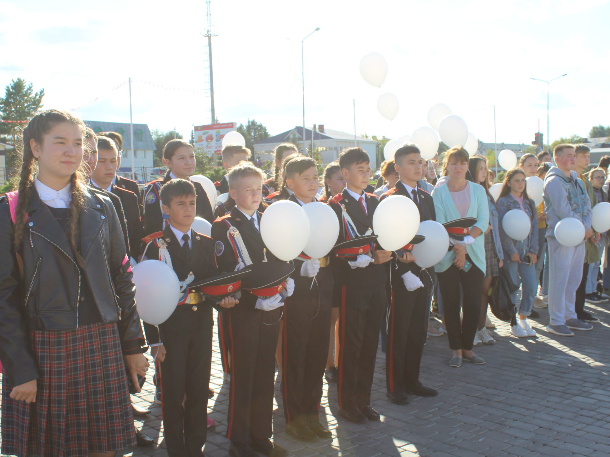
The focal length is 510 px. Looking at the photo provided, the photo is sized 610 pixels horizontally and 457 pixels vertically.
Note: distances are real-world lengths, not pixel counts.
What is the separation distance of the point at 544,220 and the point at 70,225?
7472mm

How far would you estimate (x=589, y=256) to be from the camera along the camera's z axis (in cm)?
756

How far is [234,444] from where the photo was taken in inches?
139

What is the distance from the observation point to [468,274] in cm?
535

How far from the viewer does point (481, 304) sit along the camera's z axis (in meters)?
6.04

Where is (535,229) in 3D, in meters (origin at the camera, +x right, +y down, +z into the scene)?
(3.03, 0.01, 6.73)

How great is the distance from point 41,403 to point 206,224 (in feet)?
7.04

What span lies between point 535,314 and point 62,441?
22.9 ft

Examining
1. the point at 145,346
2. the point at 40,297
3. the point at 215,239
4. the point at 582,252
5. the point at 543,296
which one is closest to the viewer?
the point at 40,297

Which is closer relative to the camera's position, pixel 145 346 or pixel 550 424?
pixel 145 346

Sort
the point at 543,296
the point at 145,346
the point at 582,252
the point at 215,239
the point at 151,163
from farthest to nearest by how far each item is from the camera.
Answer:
the point at 151,163
the point at 543,296
the point at 582,252
the point at 215,239
the point at 145,346

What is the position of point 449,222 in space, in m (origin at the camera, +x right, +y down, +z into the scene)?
(1.43, -0.06, 5.06)

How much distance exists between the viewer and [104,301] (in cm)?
233

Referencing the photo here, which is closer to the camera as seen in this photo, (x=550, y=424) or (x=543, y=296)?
(x=550, y=424)

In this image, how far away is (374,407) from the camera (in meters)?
4.44

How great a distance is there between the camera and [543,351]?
5.92 meters

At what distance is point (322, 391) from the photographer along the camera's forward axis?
4.06 meters

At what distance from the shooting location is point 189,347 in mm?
3344

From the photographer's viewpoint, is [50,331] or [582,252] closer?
[50,331]

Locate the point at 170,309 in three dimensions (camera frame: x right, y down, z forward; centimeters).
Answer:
(-84, 50, 313)

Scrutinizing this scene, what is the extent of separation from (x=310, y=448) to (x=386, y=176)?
3622mm

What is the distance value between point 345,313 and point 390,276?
0.74 m

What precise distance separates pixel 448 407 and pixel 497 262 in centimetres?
236
